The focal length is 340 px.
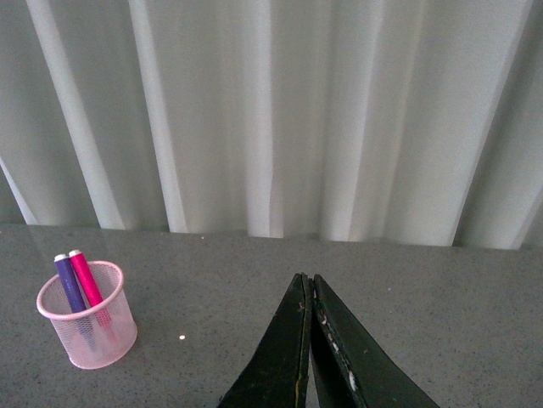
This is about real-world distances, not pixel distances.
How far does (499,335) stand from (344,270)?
0.22 meters

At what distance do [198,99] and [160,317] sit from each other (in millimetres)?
332

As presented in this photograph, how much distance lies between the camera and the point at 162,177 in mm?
586

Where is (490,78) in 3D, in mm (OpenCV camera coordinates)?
(303, -179, 462)

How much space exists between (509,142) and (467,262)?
0.20 metres

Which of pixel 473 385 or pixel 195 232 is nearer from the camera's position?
pixel 473 385

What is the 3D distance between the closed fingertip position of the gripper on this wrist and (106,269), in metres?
0.38

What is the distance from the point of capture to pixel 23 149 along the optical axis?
596 mm

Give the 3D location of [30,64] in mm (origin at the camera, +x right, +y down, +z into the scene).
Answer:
(-394, -235, 546)

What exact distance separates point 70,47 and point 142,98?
0.12 metres

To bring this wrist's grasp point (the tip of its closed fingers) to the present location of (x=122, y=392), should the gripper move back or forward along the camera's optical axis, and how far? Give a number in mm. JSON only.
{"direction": "forward", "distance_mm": 273}

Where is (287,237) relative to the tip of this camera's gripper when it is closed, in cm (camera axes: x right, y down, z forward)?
(2.2, 3.4, 55.1)

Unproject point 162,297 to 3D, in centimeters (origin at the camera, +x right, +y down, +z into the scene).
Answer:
(-16.2, 13.3, 50.1)

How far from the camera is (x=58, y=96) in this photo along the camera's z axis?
52.9cm

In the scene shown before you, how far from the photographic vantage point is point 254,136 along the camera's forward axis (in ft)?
1.79

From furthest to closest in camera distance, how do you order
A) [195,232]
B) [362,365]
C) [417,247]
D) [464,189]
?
[195,232]
[417,247]
[464,189]
[362,365]

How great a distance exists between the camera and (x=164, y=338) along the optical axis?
43.6 cm

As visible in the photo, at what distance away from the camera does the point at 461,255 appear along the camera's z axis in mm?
583

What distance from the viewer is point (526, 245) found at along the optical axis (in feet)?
1.96

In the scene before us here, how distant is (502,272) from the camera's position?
542 mm

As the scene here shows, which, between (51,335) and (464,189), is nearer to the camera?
(51,335)

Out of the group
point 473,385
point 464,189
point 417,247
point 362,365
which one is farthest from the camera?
point 417,247

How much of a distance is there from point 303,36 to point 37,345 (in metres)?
0.55

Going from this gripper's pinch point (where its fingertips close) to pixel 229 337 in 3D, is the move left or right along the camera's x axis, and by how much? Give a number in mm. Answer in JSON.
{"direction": "left", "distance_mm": 63}

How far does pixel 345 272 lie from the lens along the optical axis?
54.9 centimetres
